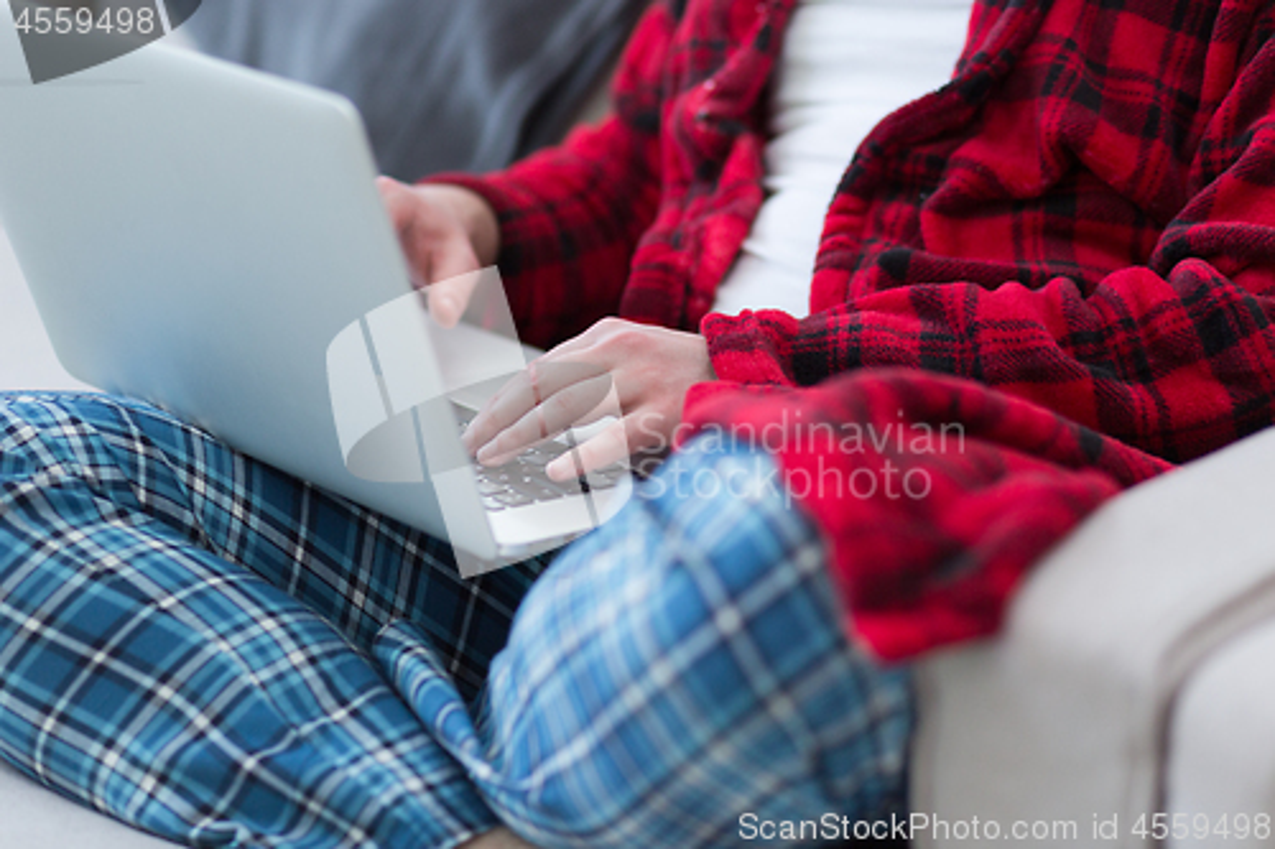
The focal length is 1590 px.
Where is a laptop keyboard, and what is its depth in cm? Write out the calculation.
Location: (534, 475)
Endpoints: (475, 467), (615, 485)
Size in pixels = sqrt((615 - 475)**2 + (485 - 467)**2) = 141 px
Real size ~ 8.5 cm
Distance = focal length * real size / size in pixels = 1590 * 8.5 / 141 = 95.9 cm
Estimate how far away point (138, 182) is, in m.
0.875
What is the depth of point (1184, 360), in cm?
98.5
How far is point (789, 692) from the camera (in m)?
0.738
